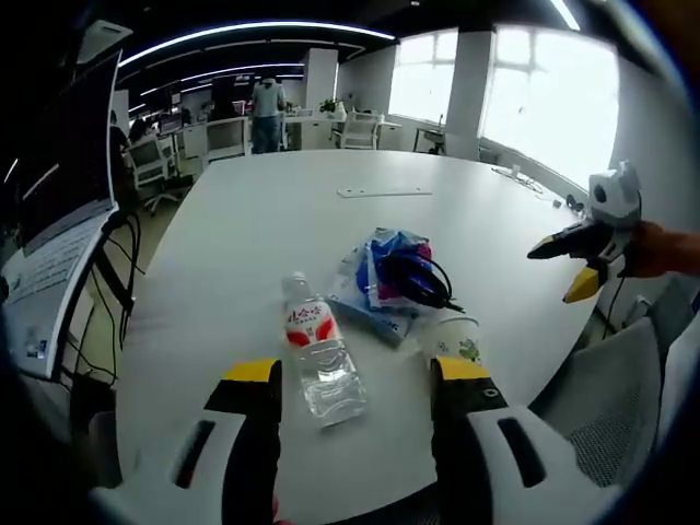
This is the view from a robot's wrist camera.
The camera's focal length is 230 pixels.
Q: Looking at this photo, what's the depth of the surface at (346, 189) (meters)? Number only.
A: 0.610
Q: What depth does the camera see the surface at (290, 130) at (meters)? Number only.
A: 2.815
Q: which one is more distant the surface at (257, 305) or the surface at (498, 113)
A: surface at (498, 113)
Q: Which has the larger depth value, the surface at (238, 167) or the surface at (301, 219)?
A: surface at (238, 167)
